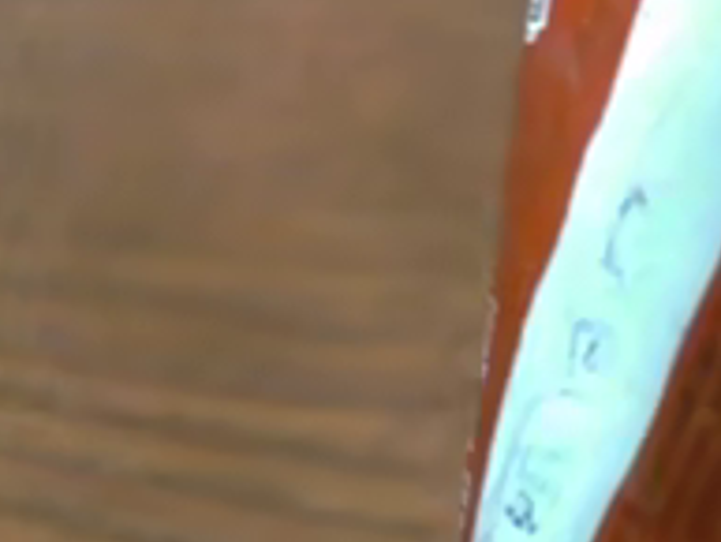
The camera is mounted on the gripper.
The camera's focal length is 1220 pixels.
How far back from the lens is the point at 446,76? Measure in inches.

The point at 446,76 sits about 8.5in away.

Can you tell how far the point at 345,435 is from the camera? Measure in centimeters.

The camera is 20.8cm from the point at 345,435.

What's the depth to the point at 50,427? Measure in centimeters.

Looks like 23.0cm.

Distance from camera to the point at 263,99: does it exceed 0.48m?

No.

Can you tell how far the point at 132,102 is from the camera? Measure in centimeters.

It's roughly 23.8cm from the lens.

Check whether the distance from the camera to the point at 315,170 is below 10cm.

No.

